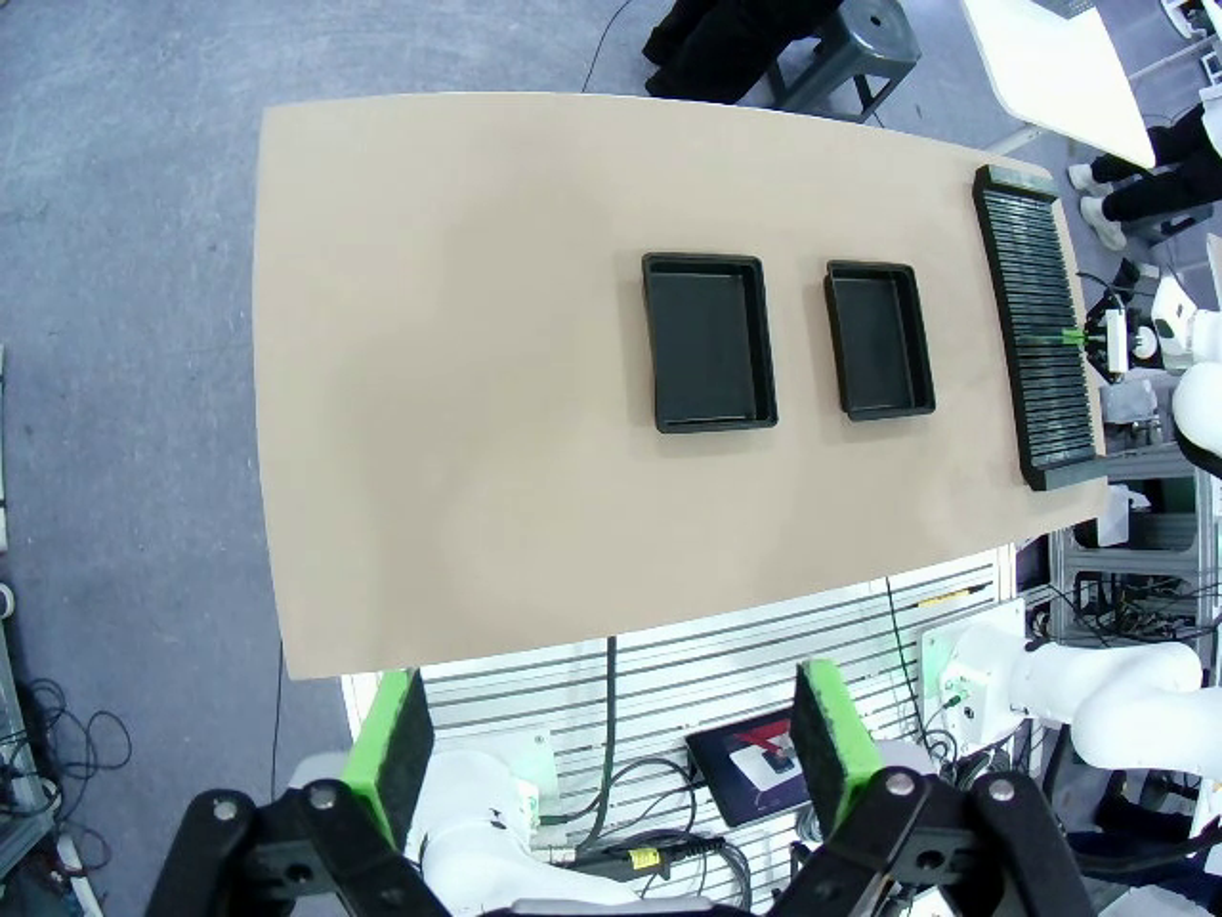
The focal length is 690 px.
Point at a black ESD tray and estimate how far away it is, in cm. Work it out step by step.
Pixel: (707, 310)
Edge pixels: (702, 254), (717, 429)
Apparent size = sqrt((717 - 702)**2 + (429 - 254)**2) = 176 px
Real size ~ 18.9 cm
Depth = focal length * real size / apparent size = 690 * 18.9 / 176 = 74.1 cm
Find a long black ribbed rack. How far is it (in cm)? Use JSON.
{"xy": [1028, 272], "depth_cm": 87.0}
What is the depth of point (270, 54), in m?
1.372
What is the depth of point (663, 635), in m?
0.849
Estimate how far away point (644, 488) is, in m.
0.710
